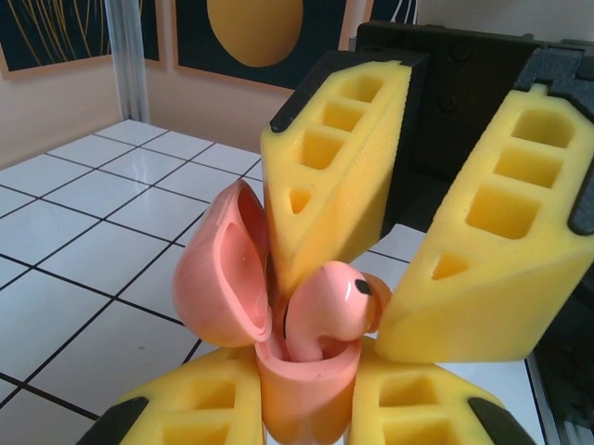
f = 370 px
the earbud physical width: 0.013 m
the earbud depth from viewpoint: 0.063 m
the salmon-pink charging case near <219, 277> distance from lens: 0.062 m
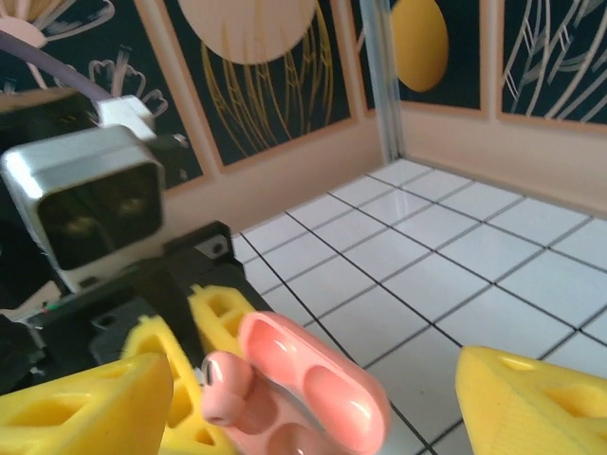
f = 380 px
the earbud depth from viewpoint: 0.115 m
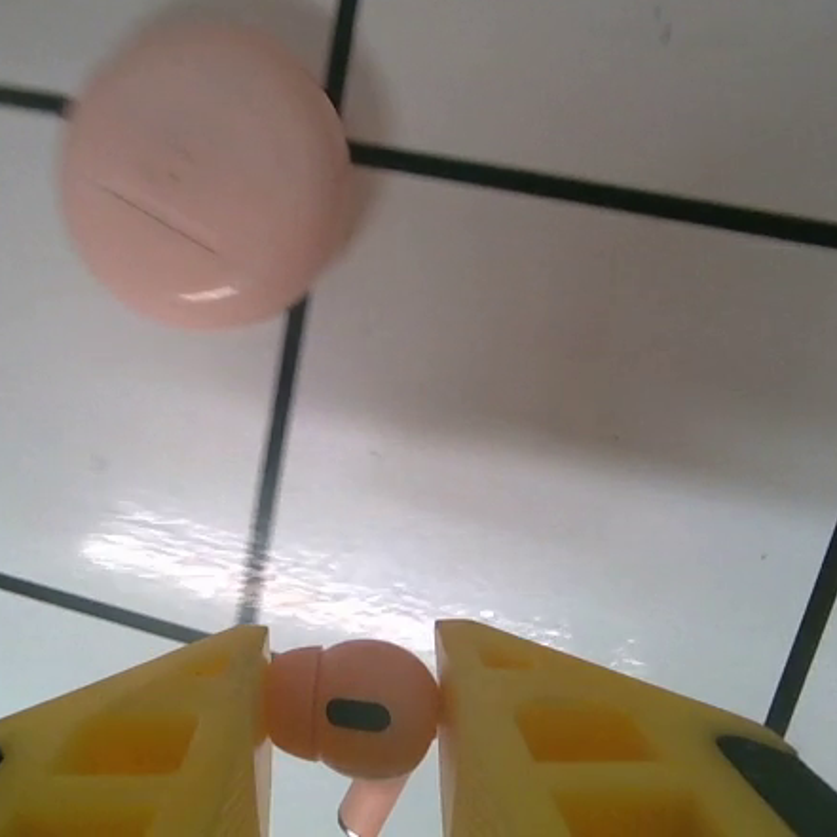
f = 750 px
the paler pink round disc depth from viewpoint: 0.115 m
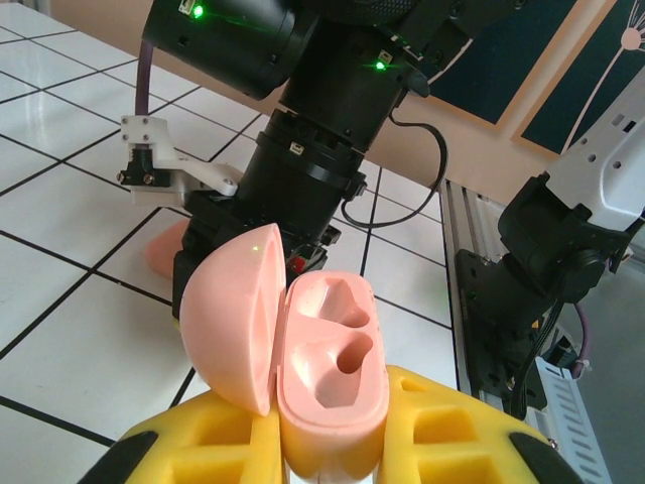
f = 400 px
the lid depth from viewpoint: 0.065 m
